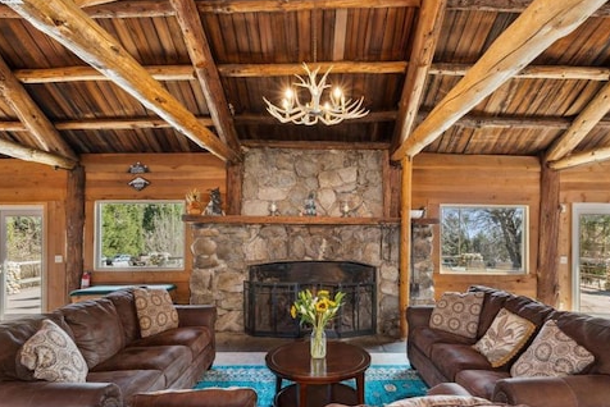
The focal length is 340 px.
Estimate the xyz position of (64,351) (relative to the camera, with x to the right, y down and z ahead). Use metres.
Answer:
(-1.51, 0.94, 2.16)

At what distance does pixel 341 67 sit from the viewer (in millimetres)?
4159

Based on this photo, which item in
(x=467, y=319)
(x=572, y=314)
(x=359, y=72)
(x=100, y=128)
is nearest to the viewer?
(x=572, y=314)

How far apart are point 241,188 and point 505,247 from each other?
179 inches

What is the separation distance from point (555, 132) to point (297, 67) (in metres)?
4.12

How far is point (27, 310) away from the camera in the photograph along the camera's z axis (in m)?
5.86

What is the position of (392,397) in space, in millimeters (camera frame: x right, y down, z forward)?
(782, 1723, 2860)

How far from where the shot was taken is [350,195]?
5.39 meters

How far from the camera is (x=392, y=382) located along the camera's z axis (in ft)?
10.4

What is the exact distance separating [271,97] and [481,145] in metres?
3.47

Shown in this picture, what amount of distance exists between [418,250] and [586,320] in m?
2.83

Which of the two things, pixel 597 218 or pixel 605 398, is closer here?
pixel 605 398

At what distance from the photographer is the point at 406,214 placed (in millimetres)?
4900

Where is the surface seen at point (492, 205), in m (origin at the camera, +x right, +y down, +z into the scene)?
(3.19, 0.05, 5.64)

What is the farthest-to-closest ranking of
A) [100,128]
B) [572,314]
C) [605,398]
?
[100,128] > [572,314] > [605,398]

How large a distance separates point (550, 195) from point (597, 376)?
4474 mm

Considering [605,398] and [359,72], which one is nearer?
[605,398]

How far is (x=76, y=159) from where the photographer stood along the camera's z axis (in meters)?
5.74

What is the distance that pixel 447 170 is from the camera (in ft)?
18.8

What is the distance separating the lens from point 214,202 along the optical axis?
17.3 ft

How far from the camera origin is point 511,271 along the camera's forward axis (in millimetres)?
5558

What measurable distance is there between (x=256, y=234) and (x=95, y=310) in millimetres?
2501
